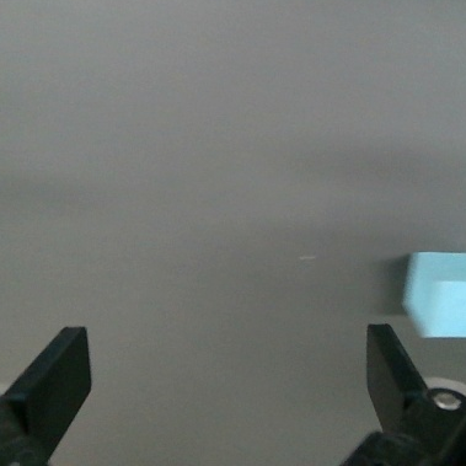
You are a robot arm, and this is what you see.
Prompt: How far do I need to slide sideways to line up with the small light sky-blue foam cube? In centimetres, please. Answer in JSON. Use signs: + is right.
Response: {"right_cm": 18.6}

